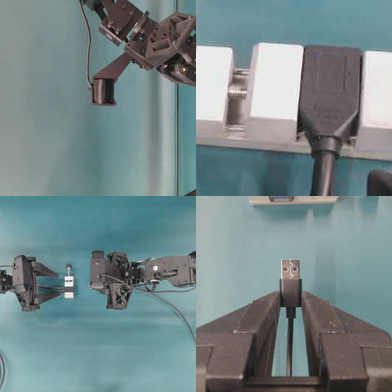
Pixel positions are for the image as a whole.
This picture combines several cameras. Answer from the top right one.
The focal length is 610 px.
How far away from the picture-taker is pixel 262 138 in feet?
0.573

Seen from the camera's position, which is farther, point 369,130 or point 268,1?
point 268,1

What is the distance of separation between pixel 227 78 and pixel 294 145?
0.027 meters

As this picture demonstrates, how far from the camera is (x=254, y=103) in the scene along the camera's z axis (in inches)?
6.54

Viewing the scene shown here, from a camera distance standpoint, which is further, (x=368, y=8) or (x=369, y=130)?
(x=368, y=8)

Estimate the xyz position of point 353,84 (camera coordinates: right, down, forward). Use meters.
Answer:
(0.016, -0.004, 0.171)

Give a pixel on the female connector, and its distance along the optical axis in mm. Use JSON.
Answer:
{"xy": [329, 93], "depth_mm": 170}

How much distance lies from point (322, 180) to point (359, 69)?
0.034 m

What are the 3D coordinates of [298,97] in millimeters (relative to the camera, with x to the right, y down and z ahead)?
(1, 0, 168)

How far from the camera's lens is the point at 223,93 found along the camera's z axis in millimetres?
171

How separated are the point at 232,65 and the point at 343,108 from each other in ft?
0.116

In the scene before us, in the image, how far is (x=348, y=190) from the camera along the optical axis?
180 millimetres

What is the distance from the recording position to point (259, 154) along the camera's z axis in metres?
0.184

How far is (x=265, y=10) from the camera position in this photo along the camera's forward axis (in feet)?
0.686

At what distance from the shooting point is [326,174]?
0.162 meters

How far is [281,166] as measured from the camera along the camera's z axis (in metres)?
0.183
